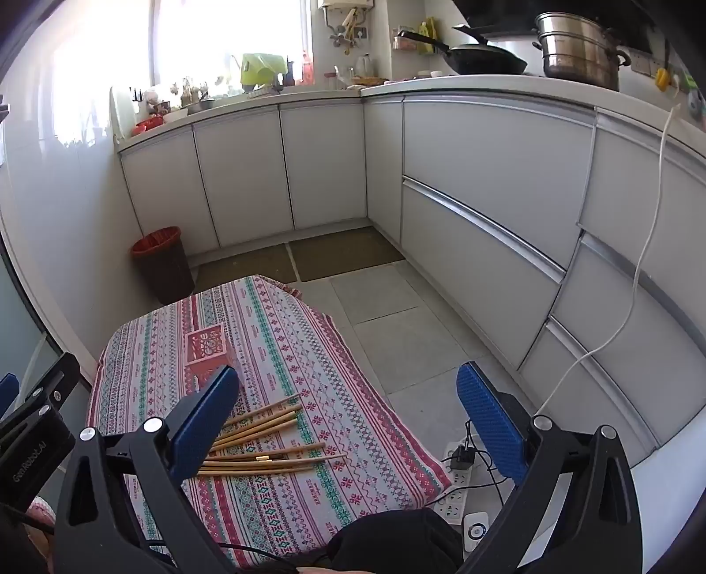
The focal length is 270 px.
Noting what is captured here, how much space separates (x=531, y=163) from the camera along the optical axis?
1.388 feet

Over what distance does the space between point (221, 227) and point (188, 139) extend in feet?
1.559

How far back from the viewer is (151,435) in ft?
0.187

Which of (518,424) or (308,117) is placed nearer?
(518,424)

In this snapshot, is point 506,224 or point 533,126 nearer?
point 533,126

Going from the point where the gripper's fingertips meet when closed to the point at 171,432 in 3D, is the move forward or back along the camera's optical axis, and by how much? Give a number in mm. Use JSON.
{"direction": "back", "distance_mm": 65}

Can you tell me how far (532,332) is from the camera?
0.542 metres

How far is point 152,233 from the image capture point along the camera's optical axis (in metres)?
1.025

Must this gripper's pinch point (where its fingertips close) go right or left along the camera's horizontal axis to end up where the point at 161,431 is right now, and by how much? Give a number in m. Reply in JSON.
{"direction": "left", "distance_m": 0.058}

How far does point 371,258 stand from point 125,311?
1113mm

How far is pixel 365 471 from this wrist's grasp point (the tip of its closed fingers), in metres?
0.287

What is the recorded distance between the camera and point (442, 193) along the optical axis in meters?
0.771

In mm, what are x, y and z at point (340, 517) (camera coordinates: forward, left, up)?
(265, 10, -296)

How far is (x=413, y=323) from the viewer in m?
0.909

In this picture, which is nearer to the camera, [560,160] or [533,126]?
[560,160]

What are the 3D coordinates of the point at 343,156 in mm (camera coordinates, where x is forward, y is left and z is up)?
(1212, 27, 655)

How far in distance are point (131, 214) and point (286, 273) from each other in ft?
2.768

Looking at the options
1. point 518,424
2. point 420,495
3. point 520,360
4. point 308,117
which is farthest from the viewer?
point 308,117

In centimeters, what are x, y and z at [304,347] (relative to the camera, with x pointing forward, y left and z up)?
(51.4, 8.5, -10.7)

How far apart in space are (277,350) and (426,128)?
767 millimetres

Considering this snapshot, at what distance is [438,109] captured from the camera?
63.4 cm

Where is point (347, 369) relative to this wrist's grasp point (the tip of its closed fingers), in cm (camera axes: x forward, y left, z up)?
(34.3, 0.2, -10.2)

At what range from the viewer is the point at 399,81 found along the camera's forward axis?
1.176 m

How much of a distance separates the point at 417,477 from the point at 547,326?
0.437m

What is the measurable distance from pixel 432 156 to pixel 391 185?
13.42 inches

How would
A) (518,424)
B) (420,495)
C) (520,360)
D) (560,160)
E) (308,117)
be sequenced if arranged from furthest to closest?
1. (308,117)
2. (520,360)
3. (560,160)
4. (420,495)
5. (518,424)

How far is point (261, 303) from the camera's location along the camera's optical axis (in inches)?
24.78
